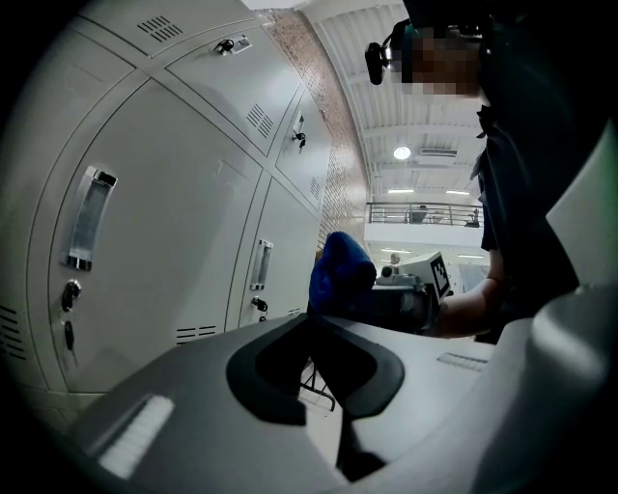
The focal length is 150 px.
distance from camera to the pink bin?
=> not visible
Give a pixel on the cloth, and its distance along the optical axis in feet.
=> column 340, row 275, 0.4 feet
